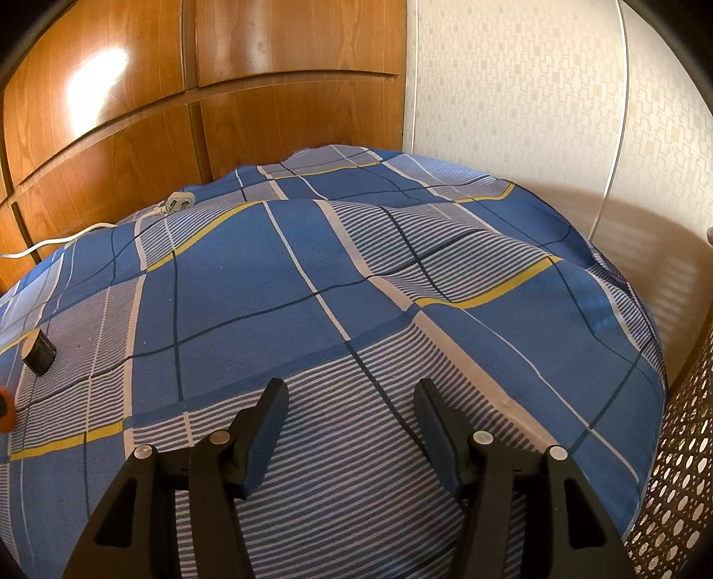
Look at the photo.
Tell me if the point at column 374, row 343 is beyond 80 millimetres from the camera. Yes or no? Yes
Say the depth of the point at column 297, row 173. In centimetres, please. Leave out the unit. 34.3
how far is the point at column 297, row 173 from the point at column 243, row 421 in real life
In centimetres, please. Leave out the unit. 35.0
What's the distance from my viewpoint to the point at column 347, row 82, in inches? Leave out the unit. 13.8
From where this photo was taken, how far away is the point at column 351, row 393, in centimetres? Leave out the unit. 12.0
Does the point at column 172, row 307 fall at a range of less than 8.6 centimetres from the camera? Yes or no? No
